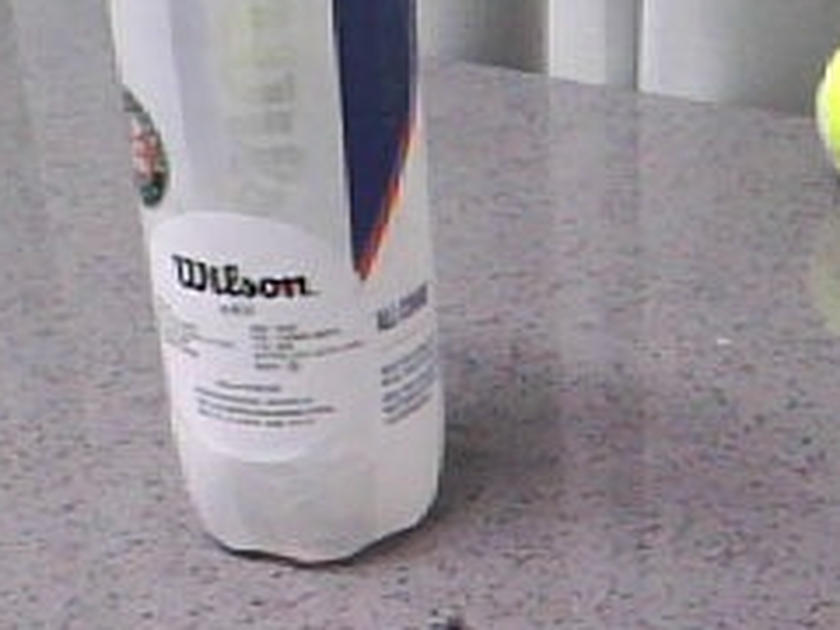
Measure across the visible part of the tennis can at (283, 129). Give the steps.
Real size ≈ 6.9 cm
Edge pixels: (134, 152), (421, 109)
Size in pixels = √((421 - 134)² + (152 - 109)²) = 290 px
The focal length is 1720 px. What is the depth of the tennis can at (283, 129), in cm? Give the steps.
Distance from the camera = focal length × real size / size in pixels = 1720 × 6.9 / 290 = 40.9 cm
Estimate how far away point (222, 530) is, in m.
0.454
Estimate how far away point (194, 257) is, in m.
0.412
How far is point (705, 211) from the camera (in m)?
0.646
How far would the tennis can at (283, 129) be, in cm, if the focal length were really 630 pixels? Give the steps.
Distance from the camera = focal length × real size / size in pixels = 630 × 6.9 / 290 = 15.0 cm
